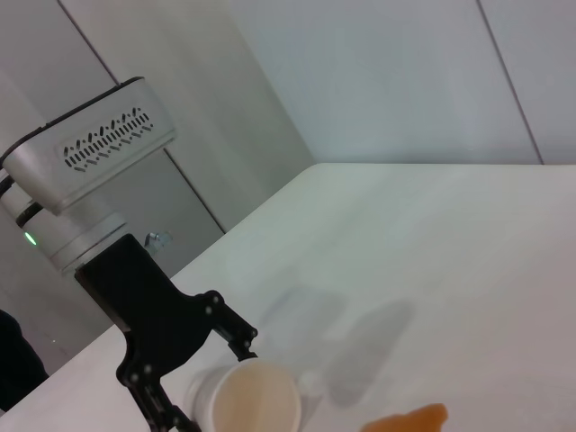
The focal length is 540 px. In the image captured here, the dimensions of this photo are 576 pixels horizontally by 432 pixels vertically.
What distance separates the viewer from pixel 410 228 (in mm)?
558

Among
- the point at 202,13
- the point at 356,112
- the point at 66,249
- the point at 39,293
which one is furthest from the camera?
the point at 39,293

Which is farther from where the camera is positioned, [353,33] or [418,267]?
[353,33]

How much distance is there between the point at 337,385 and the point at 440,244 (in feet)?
0.565

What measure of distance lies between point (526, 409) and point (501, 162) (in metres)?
0.314

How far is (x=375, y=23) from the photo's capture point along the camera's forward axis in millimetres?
576

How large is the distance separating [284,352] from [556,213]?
26.0cm

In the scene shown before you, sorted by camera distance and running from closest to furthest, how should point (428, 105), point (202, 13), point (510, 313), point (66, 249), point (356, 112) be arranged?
1. point (66, 249)
2. point (510, 313)
3. point (428, 105)
4. point (356, 112)
5. point (202, 13)

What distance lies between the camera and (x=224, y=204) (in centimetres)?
126.6

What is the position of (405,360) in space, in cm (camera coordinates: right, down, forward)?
(8.2, 10.6, 40.4)

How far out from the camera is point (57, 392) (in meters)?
0.655

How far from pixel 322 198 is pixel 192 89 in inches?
17.74

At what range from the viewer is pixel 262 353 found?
1.660 feet

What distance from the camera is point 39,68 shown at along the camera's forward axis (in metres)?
1.086

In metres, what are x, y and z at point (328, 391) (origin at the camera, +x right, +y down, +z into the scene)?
(0.027, 0.132, 0.415)

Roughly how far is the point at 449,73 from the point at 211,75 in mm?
548

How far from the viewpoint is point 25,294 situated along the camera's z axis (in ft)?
4.107

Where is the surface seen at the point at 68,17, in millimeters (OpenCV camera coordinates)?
(-445, -395, 1088)

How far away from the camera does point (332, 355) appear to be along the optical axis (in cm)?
45.1

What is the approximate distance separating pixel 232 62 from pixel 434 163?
41.9 cm

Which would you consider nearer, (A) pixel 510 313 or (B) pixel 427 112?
(A) pixel 510 313

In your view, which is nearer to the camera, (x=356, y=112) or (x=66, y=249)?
(x=66, y=249)

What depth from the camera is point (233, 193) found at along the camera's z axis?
1.203m
